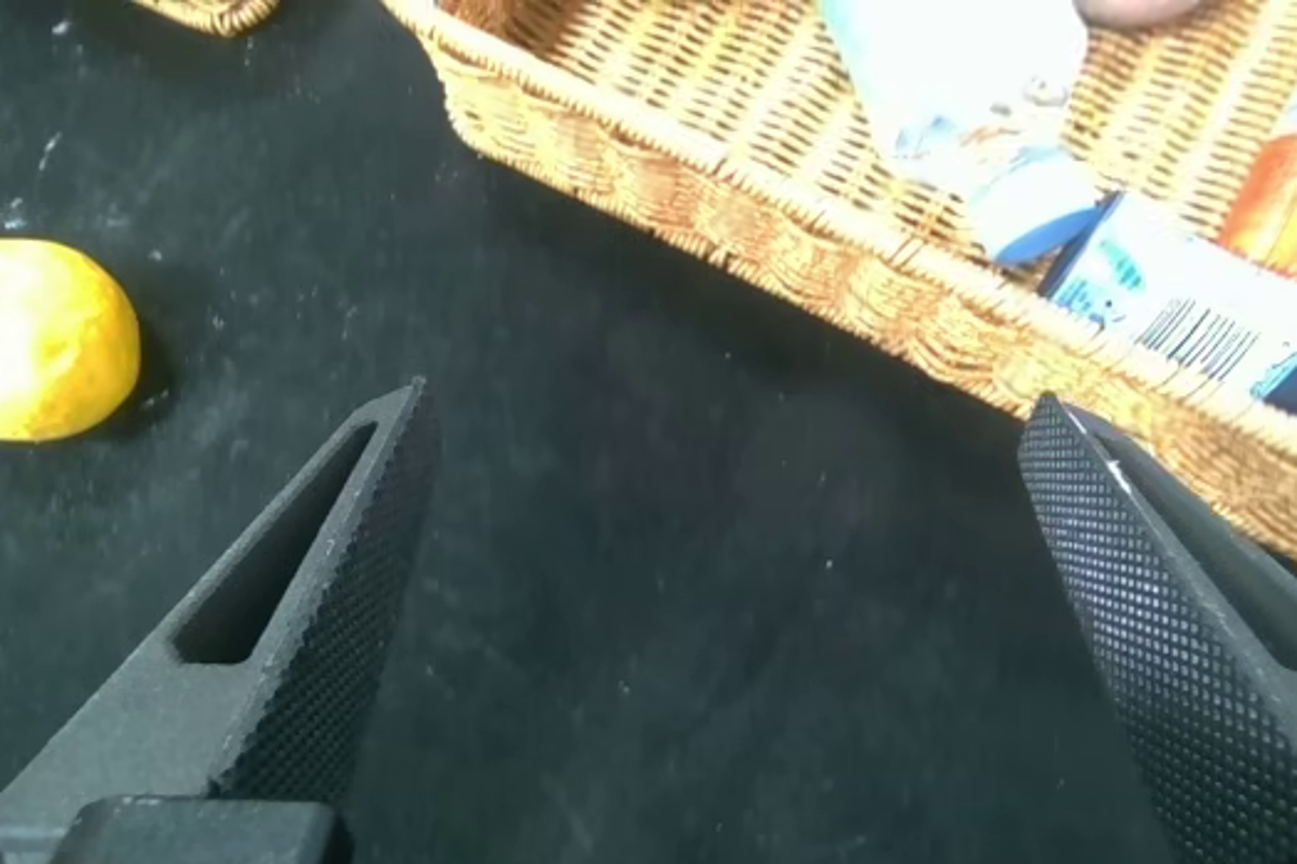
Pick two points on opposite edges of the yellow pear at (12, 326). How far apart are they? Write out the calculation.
Actual size ≈ 6.5 cm
Endpoints: (12, 241), (12, 439)
Apparent size = 439 - 241 = 198 px
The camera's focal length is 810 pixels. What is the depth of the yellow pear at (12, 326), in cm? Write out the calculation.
Depth = focal length · actual size / apparent size = 810 · 6.5 / 198 = 26.6 cm
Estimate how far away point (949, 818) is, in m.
0.240
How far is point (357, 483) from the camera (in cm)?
10.2
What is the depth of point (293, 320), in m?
0.297
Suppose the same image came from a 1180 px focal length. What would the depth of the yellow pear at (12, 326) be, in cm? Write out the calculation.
Depth = focal length · actual size / apparent size = 1180 · 6.5 / 198 = 38.7 cm
